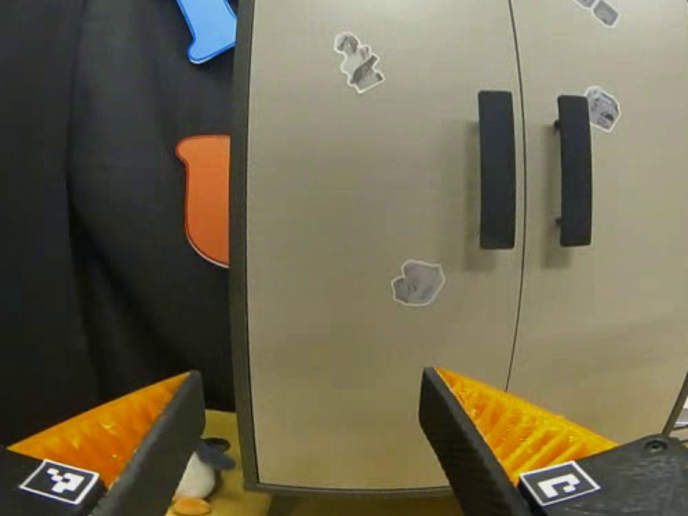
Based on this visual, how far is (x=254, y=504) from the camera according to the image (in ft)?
1.849

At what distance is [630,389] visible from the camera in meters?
0.407

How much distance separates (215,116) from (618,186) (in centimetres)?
76.0

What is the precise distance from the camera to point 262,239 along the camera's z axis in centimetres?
37.1

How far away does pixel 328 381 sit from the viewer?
0.397 m

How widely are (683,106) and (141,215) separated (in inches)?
36.73

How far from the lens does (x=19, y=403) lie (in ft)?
1.957

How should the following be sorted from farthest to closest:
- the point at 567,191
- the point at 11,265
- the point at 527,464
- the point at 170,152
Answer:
the point at 170,152
the point at 11,265
the point at 567,191
the point at 527,464

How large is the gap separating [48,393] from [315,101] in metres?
0.786

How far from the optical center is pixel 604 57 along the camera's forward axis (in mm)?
337

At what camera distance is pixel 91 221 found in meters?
0.816

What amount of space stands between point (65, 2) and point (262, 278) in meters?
0.853

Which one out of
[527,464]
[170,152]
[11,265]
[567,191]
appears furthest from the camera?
[170,152]

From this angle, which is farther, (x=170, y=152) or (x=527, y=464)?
(x=170, y=152)

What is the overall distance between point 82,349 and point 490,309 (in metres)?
0.802

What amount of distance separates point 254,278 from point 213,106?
0.617 meters

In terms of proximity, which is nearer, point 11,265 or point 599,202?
point 599,202

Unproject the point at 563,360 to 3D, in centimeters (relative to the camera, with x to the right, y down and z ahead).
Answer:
(21.7, 12.4, 39.3)

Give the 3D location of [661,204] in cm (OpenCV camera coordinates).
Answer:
(32.6, -4.5, 36.5)

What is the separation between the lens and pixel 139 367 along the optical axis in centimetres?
91.2

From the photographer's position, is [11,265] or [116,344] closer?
[11,265]

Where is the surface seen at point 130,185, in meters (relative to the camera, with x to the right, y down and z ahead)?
(-0.439, -0.156, 0.818)

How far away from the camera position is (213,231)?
87.5cm
